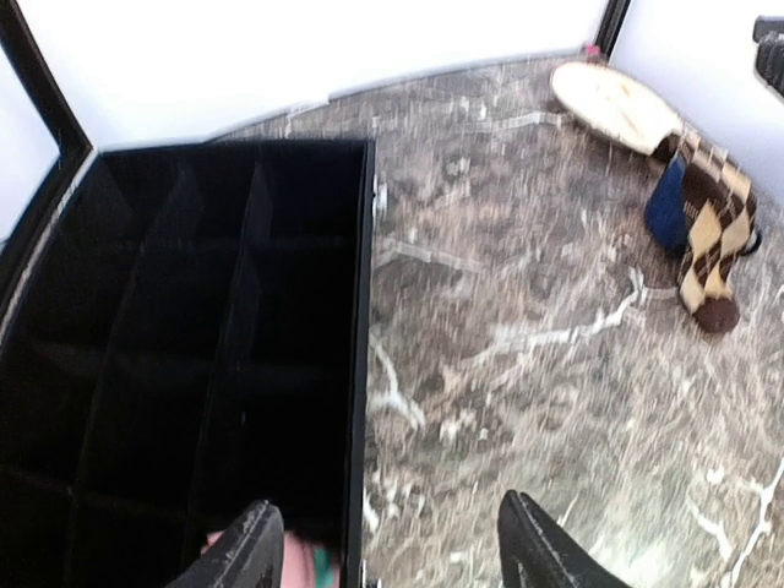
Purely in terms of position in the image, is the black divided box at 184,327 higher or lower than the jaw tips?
higher

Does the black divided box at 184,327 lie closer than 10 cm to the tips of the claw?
no

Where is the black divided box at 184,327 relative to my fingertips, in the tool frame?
13.0 cm to the left / 3.6 cm down / 15.9 cm forward

